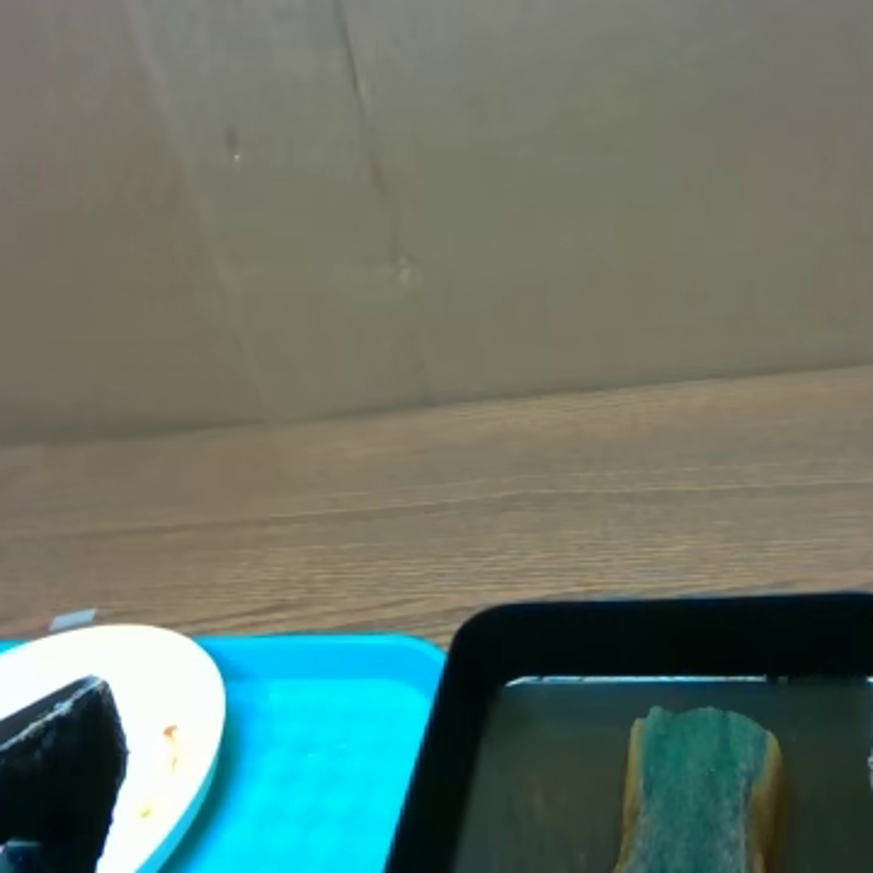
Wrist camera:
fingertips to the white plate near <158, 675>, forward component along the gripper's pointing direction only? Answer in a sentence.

Moving straight along its axis, the tool tip reaches the level of the white plate near <158, 675> after 21.7 centimetres.

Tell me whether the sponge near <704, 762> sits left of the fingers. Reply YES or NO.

NO

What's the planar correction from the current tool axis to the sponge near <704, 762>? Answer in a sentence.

To line the gripper up with the sponge near <704, 762> in its own frame, it should move 7.0 centimetres to the right and 13.9 centimetres down.

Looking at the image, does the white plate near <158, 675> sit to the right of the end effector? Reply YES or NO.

NO

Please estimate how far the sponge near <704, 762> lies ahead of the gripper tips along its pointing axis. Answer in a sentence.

Ignoring sideways offset, the sponge near <704, 762> is ahead of the fingertips along the gripper's axis by 12.3 centimetres.

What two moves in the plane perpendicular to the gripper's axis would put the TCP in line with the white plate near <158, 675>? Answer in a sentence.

The in-plane displacement from the gripper axis to the white plate near <158, 675> amounts to 16.1 centimetres to the left and 18.7 centimetres down.

